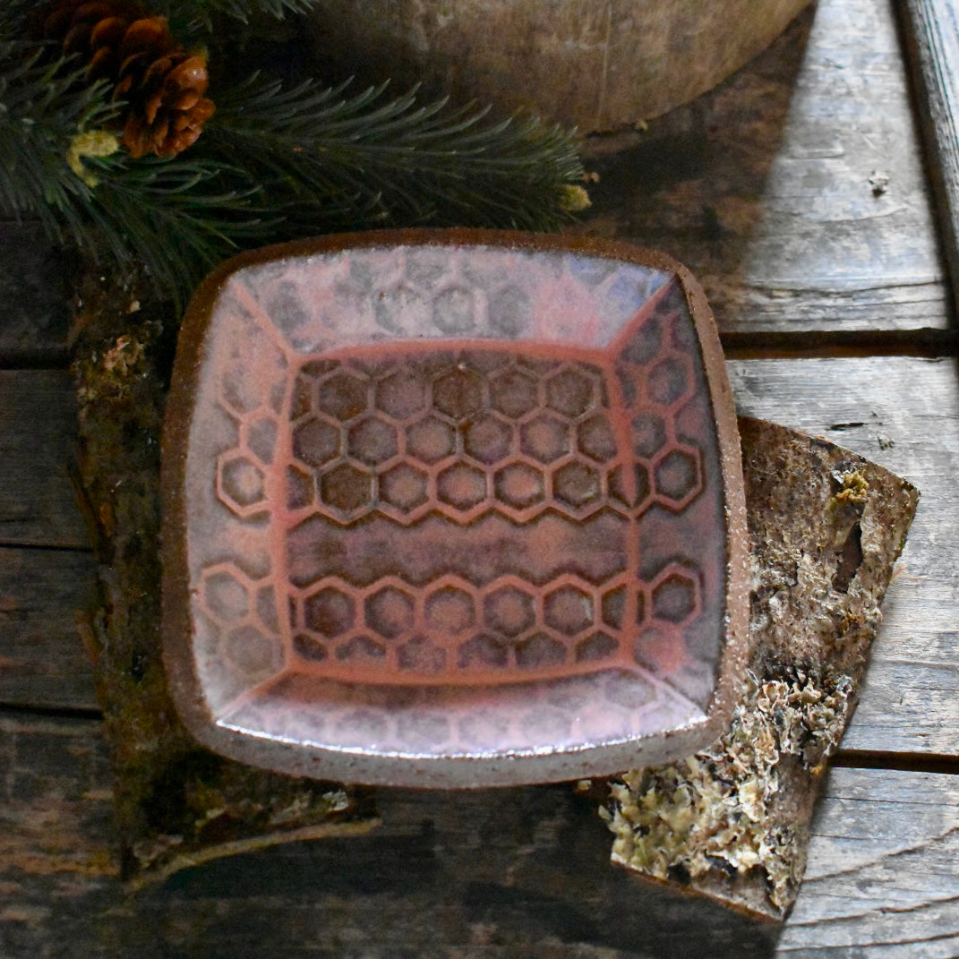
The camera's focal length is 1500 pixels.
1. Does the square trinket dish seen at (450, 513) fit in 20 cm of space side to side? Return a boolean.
True
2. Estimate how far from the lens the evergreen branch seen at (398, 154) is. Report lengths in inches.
12.1
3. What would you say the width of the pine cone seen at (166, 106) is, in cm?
2.0
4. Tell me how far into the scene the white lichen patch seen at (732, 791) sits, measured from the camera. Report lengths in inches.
11.9
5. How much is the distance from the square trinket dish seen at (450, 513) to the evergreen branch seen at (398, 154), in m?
0.074
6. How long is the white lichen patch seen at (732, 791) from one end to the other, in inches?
2.3
